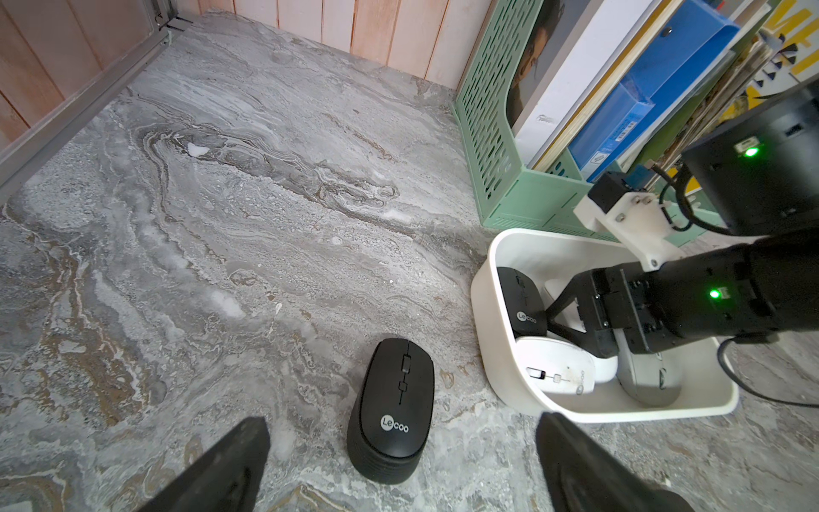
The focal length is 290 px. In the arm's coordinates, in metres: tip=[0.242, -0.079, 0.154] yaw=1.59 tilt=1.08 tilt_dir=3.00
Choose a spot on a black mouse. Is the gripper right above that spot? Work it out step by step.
Black mouse: at (390, 418)
Going straight down, the gripper lands at: (353, 445)
Gap right in the image ~ 0.023 m
Gap up in the image ~ 0.015 m
Image right, in the arm's axes = (cos(yaw), sin(yaw)) = (cos(1.59), sin(1.59)) = (-0.019, 1.000)
Image up, in the arm's axes = (-sin(yaw), cos(yaw)) = (-1.000, -0.019)
Move = gap right * image right + gap up * image up = 0.023 * (-0.019, 1.000) + 0.015 * (-1.000, -0.019) = (-0.015, 0.023) m
Target = tip + move = (0.242, -0.079) + (-0.015, 0.023) = (0.227, -0.056) m
Length of the move = sqrt((-0.015)**2 + 0.023**2) = 0.027 m
Lined up (within 0.02 m)? 0.027 >= 0.02, so no
